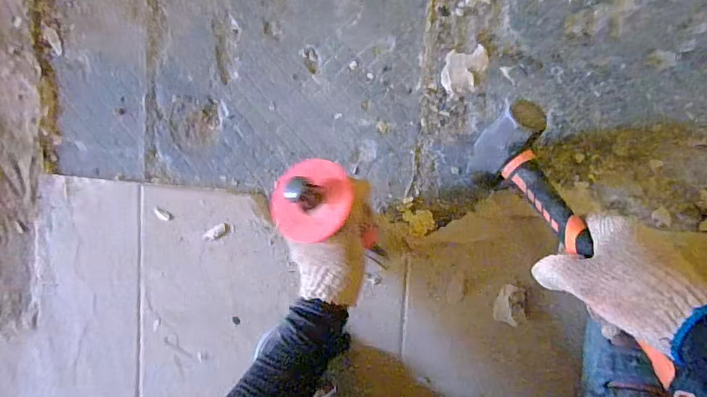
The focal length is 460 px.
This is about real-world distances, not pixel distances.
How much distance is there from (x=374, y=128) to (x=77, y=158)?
1.255 ft

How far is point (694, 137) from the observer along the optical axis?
465 millimetres

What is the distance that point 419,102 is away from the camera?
0.51m

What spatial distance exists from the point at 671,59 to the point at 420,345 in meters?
0.41

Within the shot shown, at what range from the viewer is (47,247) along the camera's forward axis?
627 mm

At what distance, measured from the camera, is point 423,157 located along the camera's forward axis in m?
0.52

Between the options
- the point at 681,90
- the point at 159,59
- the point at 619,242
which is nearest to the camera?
the point at 619,242

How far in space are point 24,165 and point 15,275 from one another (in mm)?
149

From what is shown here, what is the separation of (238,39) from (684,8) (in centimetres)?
47.7

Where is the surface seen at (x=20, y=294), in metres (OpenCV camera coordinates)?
(-0.440, 0.127, 0.640)

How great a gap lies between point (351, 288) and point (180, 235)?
248mm

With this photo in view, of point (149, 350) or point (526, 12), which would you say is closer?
point (526, 12)

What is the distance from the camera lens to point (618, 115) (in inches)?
18.64

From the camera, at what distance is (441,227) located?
1.723 ft

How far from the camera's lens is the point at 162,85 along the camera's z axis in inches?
22.51

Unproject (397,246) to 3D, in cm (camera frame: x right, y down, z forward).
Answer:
(5.2, 5.5, 53.6)

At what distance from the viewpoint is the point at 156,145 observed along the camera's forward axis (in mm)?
585

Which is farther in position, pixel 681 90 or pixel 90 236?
pixel 90 236

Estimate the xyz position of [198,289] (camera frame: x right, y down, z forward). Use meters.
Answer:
(-0.192, 0.113, 0.591)

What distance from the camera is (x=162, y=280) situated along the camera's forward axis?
597mm

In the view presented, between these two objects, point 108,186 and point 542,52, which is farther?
point 108,186

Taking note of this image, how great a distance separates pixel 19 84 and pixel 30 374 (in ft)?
1.25

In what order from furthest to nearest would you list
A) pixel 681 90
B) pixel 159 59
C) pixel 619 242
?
pixel 159 59
pixel 681 90
pixel 619 242
